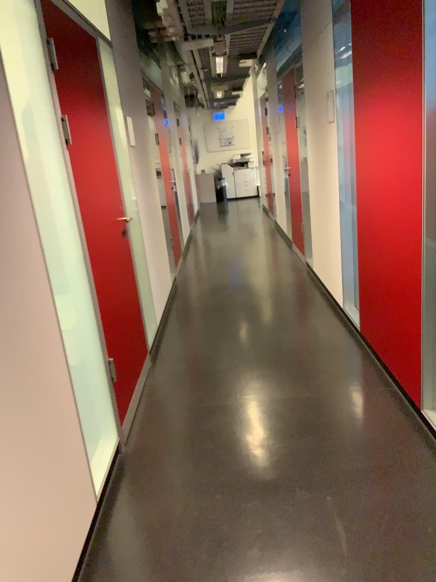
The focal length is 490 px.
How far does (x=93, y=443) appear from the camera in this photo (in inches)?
79.4

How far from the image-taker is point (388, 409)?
8.41ft

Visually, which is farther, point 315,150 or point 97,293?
point 315,150

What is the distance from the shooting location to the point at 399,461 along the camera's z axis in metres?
2.16

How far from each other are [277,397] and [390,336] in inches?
28.6

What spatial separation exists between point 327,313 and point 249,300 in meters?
0.84

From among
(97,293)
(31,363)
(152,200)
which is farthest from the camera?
(152,200)

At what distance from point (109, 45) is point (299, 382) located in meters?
2.49

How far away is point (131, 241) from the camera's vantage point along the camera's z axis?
3.21m

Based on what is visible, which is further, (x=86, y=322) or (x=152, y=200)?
(x=152, y=200)

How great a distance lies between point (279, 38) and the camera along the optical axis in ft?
15.1

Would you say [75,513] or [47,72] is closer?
[75,513]

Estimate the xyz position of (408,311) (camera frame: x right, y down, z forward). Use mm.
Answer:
(953, 133, 2412)

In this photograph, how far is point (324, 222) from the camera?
4105 millimetres

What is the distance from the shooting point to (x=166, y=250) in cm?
491

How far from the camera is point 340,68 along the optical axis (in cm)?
325

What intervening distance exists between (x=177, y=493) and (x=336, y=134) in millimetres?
2690

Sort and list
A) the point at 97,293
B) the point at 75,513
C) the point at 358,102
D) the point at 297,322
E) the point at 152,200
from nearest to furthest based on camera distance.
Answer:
1. the point at 75,513
2. the point at 97,293
3. the point at 358,102
4. the point at 297,322
5. the point at 152,200

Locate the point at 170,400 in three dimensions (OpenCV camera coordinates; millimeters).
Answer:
(-282, 698, 2934)

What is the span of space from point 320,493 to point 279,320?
6.75 feet

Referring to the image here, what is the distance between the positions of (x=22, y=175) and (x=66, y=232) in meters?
0.53

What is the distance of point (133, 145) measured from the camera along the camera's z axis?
3.90m

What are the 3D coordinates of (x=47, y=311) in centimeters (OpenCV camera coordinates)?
(-58, 9, 167)
